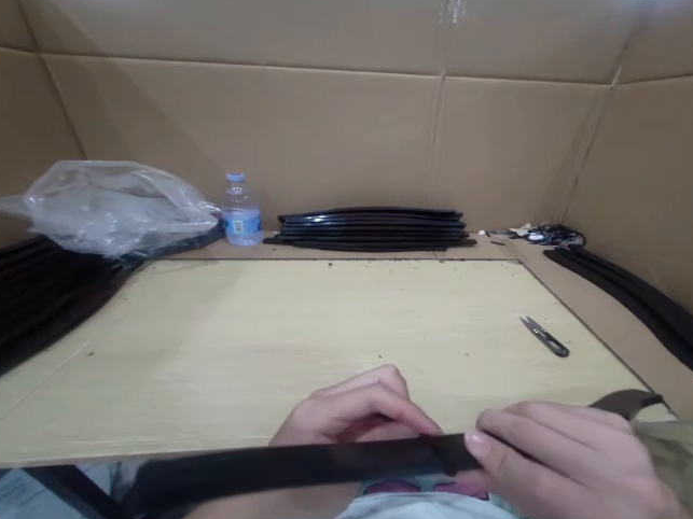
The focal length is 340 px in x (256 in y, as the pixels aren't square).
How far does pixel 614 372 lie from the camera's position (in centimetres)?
37.9

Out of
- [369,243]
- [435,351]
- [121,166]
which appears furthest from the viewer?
[369,243]

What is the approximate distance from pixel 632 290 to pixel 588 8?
665 millimetres

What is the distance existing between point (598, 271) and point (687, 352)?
0.817 feet

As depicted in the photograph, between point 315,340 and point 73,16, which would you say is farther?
point 73,16

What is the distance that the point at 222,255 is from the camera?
739mm

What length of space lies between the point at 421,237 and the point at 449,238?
0.065 meters

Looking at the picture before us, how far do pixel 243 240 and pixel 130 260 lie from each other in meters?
0.199

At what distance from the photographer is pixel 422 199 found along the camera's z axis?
793 mm

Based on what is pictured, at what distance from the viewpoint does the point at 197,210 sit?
2.062ft

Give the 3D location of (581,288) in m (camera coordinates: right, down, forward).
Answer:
(0.419, 0.068, 0.555)

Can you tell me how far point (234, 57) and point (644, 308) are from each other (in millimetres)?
913

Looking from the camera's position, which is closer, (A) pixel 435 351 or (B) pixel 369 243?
(A) pixel 435 351

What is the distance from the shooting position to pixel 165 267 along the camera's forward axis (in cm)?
69.2

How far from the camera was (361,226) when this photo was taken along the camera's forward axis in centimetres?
75.0

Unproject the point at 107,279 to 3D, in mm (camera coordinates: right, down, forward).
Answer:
(-393, 41, 641)

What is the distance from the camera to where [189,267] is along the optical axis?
69.2 centimetres

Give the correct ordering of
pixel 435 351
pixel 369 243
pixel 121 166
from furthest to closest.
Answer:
pixel 369 243 → pixel 121 166 → pixel 435 351

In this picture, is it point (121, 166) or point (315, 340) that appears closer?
point (315, 340)

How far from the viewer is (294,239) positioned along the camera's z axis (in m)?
0.753

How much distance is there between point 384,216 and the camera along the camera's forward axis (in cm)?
75.6

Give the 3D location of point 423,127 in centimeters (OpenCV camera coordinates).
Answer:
(16.3, -37.4, 68.3)

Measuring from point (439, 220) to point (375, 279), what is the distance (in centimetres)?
27.1
